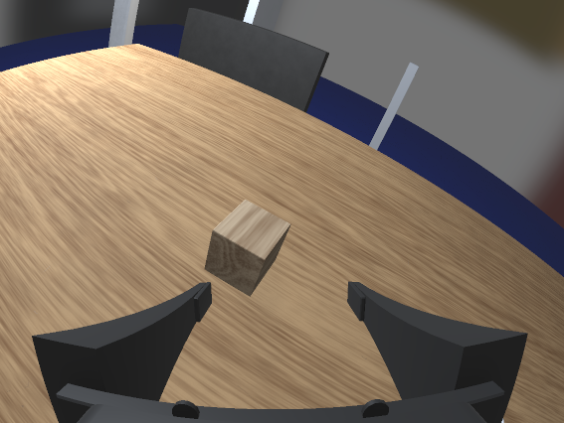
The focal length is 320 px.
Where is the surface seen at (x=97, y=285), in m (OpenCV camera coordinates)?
(-0.162, 0.064, 0.241)

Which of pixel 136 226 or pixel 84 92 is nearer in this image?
pixel 136 226

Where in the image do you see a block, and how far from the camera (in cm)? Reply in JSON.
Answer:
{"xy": [246, 246], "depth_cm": 26.0}

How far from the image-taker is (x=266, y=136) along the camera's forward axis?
555mm

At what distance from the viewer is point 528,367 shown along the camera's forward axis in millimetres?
308

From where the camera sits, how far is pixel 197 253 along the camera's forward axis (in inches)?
12.10

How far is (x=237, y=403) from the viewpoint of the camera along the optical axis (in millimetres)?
206

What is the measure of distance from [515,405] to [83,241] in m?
0.52

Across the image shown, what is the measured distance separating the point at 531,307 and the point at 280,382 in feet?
1.58

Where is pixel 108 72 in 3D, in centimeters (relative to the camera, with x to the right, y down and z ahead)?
(-39.3, -31.8, 60.0)

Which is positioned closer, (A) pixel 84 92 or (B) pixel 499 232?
(A) pixel 84 92

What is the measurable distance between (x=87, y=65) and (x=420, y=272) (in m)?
0.82

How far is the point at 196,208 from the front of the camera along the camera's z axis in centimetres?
35.8

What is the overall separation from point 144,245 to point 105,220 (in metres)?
0.06

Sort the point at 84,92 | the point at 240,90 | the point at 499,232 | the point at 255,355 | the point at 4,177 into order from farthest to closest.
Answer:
the point at 240,90
the point at 499,232
the point at 84,92
the point at 4,177
the point at 255,355

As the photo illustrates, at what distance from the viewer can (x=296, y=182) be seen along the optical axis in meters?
0.47

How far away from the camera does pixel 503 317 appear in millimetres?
376

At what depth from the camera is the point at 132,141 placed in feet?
1.38
